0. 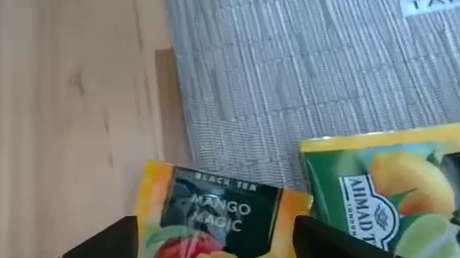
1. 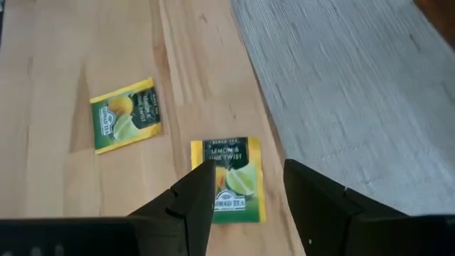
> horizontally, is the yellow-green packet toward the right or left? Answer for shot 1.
Left.
